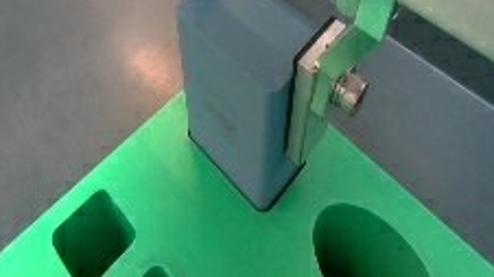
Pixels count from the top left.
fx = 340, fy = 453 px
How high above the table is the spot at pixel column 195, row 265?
5.0 centimetres.
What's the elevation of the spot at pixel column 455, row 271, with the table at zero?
5.0 centimetres.
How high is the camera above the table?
18.3 centimetres.
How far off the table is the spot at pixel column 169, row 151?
5.0 centimetres.
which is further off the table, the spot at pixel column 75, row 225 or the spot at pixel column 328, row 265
The spot at pixel column 75, row 225.
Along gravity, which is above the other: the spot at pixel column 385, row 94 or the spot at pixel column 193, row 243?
The spot at pixel column 193, row 243.
